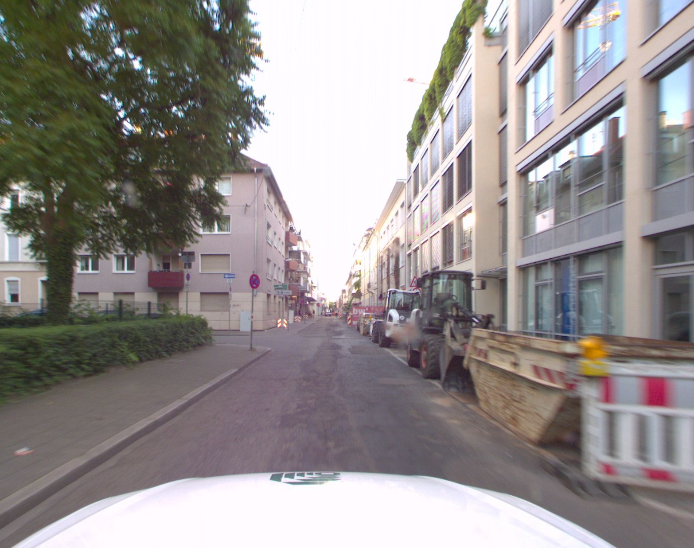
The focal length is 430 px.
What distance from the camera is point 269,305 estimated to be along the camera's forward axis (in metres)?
34.6

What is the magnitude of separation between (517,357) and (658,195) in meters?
6.71

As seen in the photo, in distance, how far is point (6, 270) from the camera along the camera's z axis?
2956cm

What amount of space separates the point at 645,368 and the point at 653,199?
7.67m

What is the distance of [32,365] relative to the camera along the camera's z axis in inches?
267

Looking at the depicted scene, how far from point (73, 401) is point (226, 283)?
973 inches

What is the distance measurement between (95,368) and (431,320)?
807 cm

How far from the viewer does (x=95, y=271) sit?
30.0 meters

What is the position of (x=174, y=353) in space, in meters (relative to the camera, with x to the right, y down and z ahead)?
(-5.47, 2.46, 12.87)

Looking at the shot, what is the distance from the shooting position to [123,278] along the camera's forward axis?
29900 mm

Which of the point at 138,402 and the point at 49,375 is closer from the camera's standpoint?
the point at 138,402

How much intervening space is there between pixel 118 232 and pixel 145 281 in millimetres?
15747

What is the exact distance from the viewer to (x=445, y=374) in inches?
336

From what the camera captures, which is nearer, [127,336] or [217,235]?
[127,336]

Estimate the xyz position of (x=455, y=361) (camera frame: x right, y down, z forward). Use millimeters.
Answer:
(2111, 1761, 8804)

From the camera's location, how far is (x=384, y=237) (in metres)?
58.4

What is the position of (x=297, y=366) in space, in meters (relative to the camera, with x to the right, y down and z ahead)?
(-1.31, 2.35, 10.75)

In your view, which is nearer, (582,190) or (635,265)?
(635,265)

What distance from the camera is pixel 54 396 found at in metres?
6.33

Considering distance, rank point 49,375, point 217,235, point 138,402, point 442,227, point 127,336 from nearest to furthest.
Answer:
point 138,402 < point 49,375 < point 127,336 < point 442,227 < point 217,235

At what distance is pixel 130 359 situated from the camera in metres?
10.2

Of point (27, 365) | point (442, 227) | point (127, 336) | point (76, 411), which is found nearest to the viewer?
point (76, 411)

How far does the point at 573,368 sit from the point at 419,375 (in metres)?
5.63
